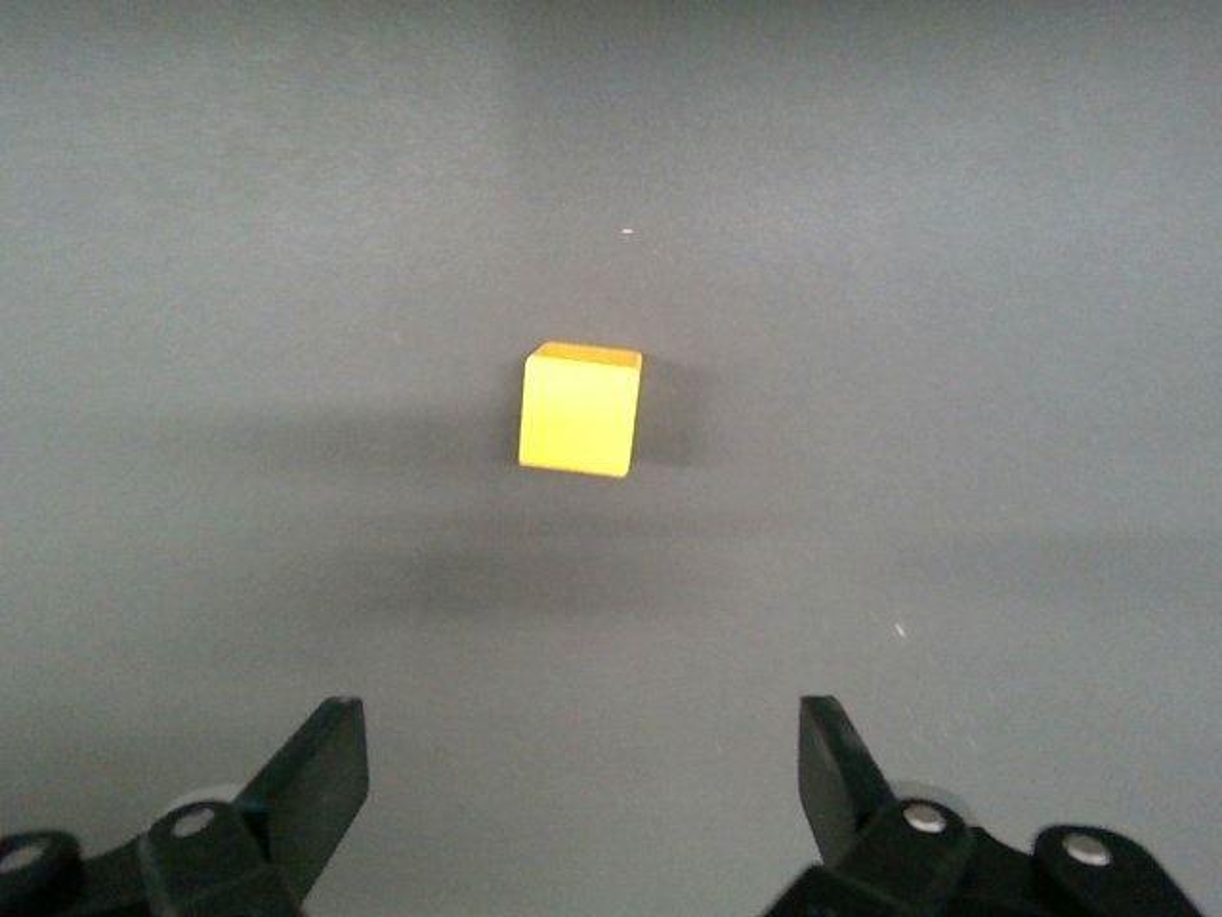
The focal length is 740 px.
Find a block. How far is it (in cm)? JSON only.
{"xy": [579, 390], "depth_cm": 32.5}
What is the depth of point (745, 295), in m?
0.362
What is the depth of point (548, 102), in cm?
34.2
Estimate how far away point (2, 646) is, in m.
0.439
